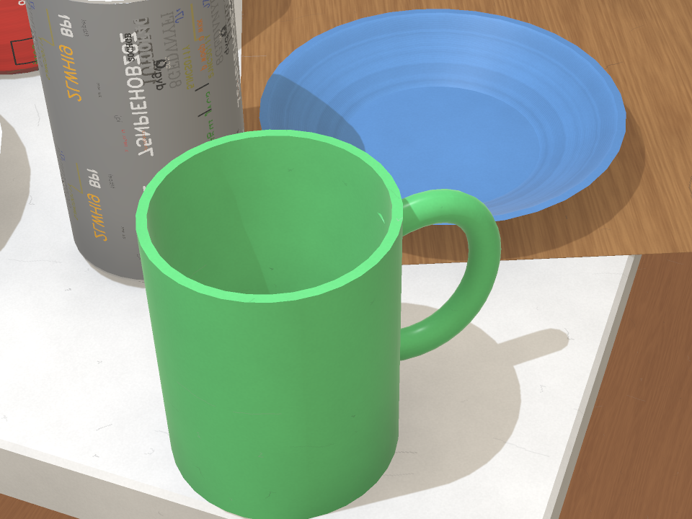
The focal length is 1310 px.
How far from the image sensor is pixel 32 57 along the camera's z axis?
0.56 metres

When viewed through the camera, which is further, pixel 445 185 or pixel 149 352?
pixel 445 185

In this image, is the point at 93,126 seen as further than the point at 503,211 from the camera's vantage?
No

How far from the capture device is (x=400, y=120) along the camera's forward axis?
0.53 m

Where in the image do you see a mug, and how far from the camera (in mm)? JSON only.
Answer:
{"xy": [300, 358], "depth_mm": 345}

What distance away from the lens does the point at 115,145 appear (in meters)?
0.42

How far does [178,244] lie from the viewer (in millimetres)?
387

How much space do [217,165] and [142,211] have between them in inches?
1.36

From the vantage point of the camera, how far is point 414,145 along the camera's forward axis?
0.52 meters

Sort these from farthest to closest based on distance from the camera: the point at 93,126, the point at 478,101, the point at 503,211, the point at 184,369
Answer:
the point at 478,101
the point at 503,211
the point at 93,126
the point at 184,369

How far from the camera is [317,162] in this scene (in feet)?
1.26

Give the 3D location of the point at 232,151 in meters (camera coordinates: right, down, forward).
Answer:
(-0.033, -0.031, 0.382)

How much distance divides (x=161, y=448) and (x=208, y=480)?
30 mm

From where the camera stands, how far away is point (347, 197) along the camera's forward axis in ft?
1.27

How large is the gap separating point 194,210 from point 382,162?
0.14m

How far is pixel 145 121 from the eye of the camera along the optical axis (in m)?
0.42

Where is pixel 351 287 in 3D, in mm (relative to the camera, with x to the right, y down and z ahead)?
(1, 7, 337)

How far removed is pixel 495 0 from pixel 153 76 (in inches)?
9.71
